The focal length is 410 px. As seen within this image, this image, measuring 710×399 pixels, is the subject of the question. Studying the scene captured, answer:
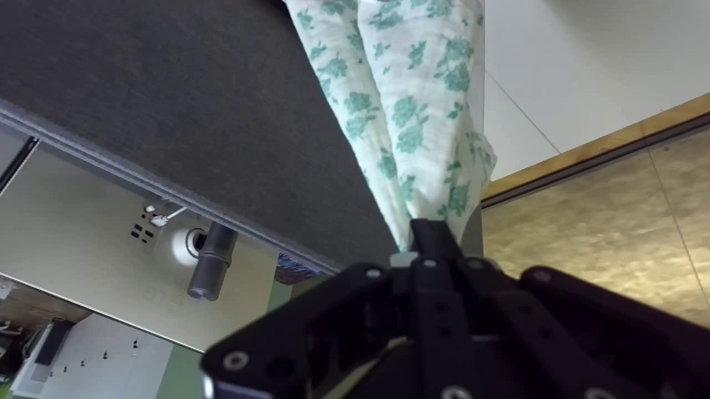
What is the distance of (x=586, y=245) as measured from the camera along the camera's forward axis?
218.7 cm

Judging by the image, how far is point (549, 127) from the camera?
0.870m

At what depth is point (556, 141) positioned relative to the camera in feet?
2.960

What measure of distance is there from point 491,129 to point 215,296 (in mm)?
661

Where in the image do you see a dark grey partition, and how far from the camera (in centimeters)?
(194, 111), 53.5 centimeters

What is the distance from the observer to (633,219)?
80.93 inches

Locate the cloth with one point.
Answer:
(410,122)

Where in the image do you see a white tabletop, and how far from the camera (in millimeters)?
[587, 66], 739 millimeters

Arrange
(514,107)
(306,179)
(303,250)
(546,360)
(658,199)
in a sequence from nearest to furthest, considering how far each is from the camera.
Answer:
1. (546,360)
2. (303,250)
3. (306,179)
4. (514,107)
5. (658,199)

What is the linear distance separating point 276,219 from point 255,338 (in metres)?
0.485

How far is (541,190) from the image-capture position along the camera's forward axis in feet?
7.209

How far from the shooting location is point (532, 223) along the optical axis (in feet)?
7.555

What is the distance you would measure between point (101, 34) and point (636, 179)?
7.359ft

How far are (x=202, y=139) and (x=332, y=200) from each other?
21.7 cm

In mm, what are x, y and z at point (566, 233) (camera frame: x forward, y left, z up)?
(2227, -1144, -176)

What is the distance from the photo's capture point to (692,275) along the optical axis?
6.421 feet

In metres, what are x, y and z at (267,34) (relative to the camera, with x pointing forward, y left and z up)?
(0.684, 0.151, 0.282)

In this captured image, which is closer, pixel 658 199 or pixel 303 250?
pixel 303 250

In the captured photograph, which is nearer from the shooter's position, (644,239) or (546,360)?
(546,360)

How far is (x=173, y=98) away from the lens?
521 mm
